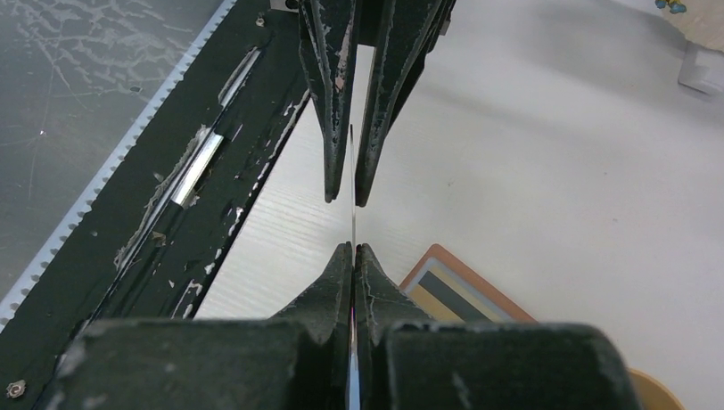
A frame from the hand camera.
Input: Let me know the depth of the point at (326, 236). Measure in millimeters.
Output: Roughly 302 mm.
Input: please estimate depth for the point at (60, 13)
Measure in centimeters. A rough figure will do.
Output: Roughly 38 cm.
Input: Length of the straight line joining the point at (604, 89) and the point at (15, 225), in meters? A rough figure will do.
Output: Roughly 0.52 m.
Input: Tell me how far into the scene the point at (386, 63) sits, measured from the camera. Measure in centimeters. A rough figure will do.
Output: Roughly 12 cm.
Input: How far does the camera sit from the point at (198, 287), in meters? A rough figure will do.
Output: Roughly 0.28 m.
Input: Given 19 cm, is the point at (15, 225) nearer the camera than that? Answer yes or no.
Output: No.
